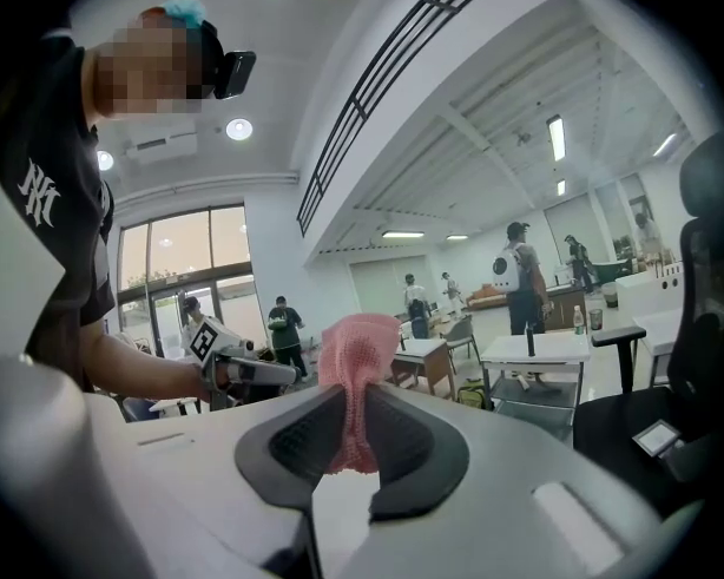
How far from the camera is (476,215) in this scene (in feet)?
13.694

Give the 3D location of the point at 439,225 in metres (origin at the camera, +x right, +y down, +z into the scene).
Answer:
(2.066, -1.708, 4.461)

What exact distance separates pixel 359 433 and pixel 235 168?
5.479 meters

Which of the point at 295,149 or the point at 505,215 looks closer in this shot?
the point at 295,149

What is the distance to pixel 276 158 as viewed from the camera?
11.918ft

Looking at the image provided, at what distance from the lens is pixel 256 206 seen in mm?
3889

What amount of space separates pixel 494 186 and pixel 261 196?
537.4 centimetres

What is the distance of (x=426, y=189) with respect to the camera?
8.879 ft

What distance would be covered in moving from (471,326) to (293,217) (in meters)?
4.592

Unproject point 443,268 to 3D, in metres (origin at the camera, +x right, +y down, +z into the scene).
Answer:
(3.216, -0.846, 6.676)

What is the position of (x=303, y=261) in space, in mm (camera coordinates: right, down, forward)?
(-1385, -681, 4089)

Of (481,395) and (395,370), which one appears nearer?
(481,395)

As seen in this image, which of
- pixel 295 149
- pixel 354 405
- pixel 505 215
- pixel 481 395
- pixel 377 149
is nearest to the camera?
pixel 354 405

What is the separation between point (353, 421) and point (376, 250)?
18.049 ft

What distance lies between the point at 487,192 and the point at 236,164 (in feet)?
18.811

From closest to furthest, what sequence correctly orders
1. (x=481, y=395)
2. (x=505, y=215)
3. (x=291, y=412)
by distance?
(x=291, y=412), (x=481, y=395), (x=505, y=215)

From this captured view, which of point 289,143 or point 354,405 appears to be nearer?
point 354,405

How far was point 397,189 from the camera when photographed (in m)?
2.554

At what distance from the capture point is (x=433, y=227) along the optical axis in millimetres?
4484

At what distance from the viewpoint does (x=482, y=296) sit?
553.1 centimetres

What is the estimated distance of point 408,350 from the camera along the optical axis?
1785 millimetres

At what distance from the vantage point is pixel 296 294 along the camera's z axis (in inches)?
158.22

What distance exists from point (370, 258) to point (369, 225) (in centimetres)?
171.3
